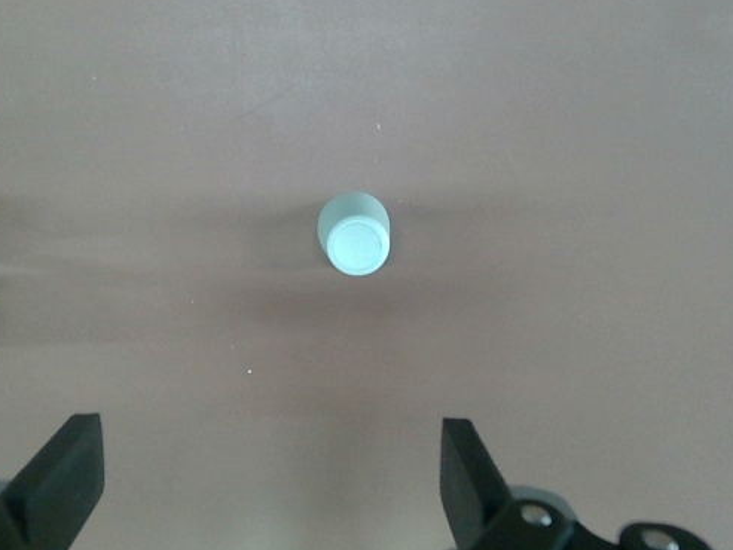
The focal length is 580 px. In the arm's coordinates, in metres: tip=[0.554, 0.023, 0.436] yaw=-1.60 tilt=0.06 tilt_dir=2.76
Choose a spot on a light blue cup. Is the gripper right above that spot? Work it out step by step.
Light blue cup: at (353, 219)
Where the gripper would land: (309, 209)
Offset right in the picture: about 0.041 m
Offset up in the picture: about 0.003 m
Picture right, in the arm's axes = (cos(yaw), sin(yaw)) = (cos(-1.60), sin(-1.60)) = (-0.029, -1.000)
Picture up, in the arm's axes = (-sin(yaw), cos(yaw)) = (1.000, -0.029)
Move = offset right * picture right + offset up * picture up = 0.041 * (-0.029, -1.000) + 0.003 * (1.000, -0.029) = (0.002, -0.041) m
Goal = tip + move = (0.554, 0.023) + (0.002, -0.041) = (0.556, -0.018) m
Length of the move = sqrt(0.002^2 + (-0.041)^2) = 0.041 m
Lined up (within 0.02 m)? 0.041 >= 0.02, so no
